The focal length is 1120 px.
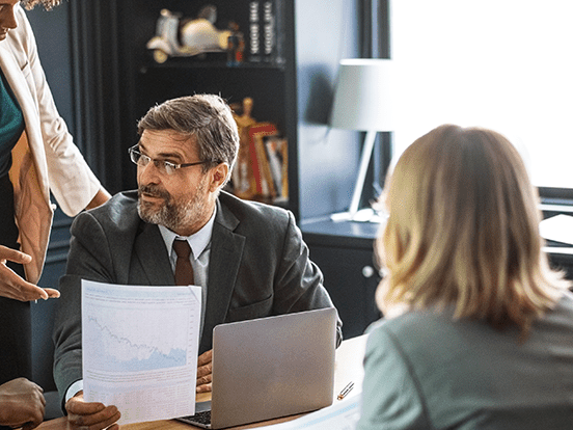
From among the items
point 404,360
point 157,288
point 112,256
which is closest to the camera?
point 404,360

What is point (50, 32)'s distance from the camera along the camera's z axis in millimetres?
4472

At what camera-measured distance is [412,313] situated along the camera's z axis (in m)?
1.28

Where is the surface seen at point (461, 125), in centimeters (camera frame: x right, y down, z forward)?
(21, -11, 133)

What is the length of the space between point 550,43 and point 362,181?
0.90 meters

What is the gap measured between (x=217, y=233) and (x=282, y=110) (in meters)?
2.12

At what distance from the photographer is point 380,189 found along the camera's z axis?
4.75 m

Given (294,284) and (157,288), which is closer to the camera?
(157,288)

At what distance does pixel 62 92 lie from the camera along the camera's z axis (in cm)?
457

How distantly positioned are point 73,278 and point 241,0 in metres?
2.43

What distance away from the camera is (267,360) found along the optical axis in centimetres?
201

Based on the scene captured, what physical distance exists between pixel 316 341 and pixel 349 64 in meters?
2.30

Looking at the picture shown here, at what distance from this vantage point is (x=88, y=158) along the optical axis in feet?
15.4

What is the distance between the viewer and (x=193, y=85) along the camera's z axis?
4743mm

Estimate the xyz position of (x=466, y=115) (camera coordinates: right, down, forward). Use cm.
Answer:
(73, -40, 451)

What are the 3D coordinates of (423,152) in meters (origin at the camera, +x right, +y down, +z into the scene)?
(0.16, -0.07, 1.29)

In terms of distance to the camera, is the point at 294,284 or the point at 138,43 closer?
the point at 294,284

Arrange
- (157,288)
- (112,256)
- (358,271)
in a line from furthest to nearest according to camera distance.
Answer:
1. (358,271)
2. (112,256)
3. (157,288)

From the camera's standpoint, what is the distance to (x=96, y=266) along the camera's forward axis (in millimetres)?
2407

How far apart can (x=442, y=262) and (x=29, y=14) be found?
11.3 ft

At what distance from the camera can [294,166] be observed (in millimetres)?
4363

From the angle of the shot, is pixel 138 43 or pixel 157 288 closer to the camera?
pixel 157 288

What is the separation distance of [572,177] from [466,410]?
328 cm
